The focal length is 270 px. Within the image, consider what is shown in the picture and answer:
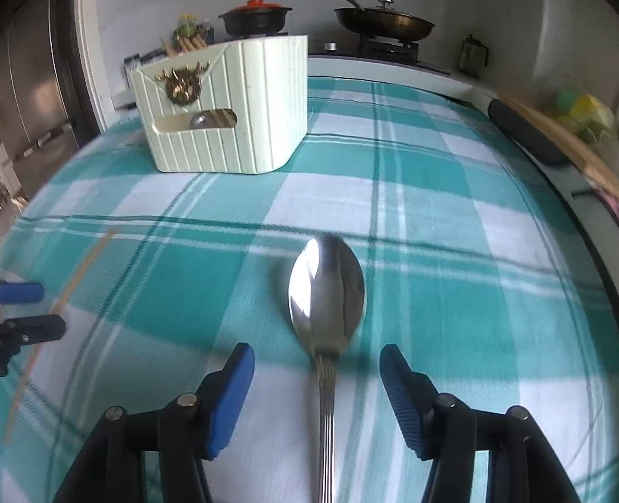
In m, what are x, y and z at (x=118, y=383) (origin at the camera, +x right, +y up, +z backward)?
(-0.111, -0.072, -0.108)

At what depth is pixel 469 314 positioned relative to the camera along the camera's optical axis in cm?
13.7

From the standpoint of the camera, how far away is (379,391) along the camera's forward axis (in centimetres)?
11.2

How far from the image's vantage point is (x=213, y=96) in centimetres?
18.1

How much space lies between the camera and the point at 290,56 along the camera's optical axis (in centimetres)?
18.5

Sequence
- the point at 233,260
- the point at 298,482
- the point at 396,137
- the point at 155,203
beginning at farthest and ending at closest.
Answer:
1. the point at 396,137
2. the point at 155,203
3. the point at 233,260
4. the point at 298,482

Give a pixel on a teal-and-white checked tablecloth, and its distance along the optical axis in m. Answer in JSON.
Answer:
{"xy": [429, 186], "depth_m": 0.228}

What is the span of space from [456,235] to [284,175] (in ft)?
0.513

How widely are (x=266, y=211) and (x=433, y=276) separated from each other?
129mm

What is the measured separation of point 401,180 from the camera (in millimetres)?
232

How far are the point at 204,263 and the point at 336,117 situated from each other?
28.8 cm

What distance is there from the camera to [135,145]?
330mm

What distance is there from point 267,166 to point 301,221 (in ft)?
0.254

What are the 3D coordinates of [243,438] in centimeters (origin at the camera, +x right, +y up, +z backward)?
(-3.1, -8.5, -9.7)

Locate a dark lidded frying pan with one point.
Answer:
[384, 23]

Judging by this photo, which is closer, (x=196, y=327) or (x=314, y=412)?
(x=314, y=412)

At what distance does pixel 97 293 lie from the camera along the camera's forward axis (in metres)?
0.149

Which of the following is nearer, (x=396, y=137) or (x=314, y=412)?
(x=314, y=412)

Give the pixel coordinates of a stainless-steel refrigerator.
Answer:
(27,100)

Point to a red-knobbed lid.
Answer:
(255, 5)

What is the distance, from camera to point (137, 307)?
143mm

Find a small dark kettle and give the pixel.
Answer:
[473, 54]
